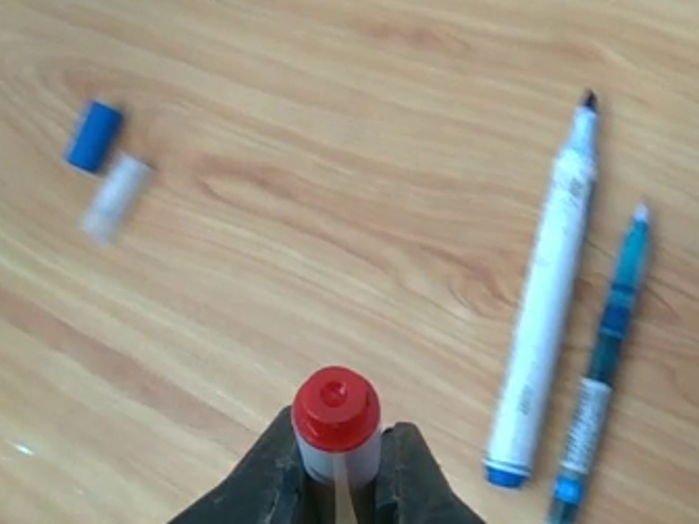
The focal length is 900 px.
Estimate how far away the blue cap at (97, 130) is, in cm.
41.1
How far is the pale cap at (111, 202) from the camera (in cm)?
41.5
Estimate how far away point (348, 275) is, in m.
0.348
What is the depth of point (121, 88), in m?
0.413
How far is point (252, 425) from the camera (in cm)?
35.6
